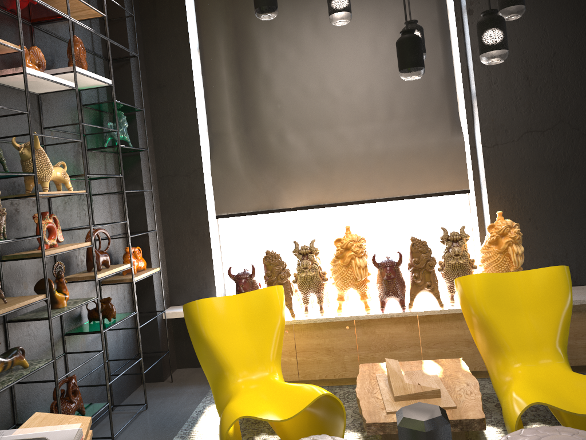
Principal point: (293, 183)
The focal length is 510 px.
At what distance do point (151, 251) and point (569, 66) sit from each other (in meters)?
3.64

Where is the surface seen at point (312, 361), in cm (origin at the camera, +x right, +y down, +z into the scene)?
(14, 132, 375)

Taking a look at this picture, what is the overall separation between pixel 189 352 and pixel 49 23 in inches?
114

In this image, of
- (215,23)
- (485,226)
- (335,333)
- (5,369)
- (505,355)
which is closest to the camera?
(5,369)

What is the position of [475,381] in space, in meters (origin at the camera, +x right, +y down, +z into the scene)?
(1.03, 1.11, 2.85)

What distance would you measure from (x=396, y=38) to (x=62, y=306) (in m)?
3.22

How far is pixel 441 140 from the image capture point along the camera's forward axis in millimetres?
4196

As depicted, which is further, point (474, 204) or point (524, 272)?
point (474, 204)

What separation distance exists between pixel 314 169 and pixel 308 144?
222 millimetres

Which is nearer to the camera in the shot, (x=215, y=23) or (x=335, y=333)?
(x=335, y=333)

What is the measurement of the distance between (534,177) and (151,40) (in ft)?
11.3

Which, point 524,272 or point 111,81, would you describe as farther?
point 111,81

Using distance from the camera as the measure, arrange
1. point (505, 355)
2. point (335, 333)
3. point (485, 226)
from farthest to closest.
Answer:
point (485, 226) > point (335, 333) > point (505, 355)

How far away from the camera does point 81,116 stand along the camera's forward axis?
12.4ft

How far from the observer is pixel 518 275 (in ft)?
9.71

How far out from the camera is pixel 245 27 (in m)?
4.42

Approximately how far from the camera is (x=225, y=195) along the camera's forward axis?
14.7ft

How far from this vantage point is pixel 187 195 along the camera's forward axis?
14.8 feet

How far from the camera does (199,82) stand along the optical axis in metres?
4.66

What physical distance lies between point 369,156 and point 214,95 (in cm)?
147

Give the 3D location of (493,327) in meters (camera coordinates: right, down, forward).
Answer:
(1.12, 0.81, 2.85)

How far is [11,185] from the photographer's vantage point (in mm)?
2938

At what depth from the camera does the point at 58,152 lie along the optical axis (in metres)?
3.43
